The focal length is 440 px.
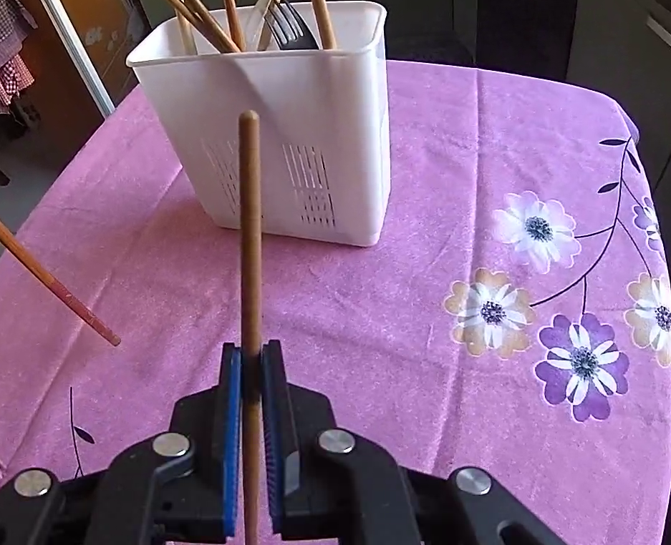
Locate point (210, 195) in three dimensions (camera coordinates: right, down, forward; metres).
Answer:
(-0.089, -0.055, 0.303)

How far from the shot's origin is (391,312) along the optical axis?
0.934 ft

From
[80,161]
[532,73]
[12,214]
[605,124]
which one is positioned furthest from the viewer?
[12,214]

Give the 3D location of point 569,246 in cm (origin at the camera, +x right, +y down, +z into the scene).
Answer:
(17.8, -1.7, 29.8)

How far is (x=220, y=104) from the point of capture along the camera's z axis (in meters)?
0.224

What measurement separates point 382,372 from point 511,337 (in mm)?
87

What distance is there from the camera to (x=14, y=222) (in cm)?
142.7

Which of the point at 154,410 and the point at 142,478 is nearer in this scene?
the point at 142,478

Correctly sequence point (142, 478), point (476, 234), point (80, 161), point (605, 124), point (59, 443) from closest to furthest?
point (142, 478)
point (59, 443)
point (476, 234)
point (605, 124)
point (80, 161)

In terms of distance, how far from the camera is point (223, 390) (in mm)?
97

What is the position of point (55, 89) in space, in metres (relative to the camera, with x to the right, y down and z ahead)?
(-0.891, -0.606, 1.137)

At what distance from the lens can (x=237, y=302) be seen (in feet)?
0.981

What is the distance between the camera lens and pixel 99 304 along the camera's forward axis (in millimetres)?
308

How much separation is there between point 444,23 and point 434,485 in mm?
1965

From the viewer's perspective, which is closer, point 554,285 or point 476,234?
point 554,285

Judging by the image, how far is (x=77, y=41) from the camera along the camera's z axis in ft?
3.291

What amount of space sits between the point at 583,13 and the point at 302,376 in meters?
0.956

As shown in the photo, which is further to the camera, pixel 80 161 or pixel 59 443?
pixel 80 161

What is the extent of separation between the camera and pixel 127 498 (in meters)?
0.060

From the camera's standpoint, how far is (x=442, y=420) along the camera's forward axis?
0.242 meters

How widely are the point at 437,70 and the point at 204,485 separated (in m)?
0.467

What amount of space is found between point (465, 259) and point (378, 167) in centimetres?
9.7

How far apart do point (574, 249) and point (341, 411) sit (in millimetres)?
205
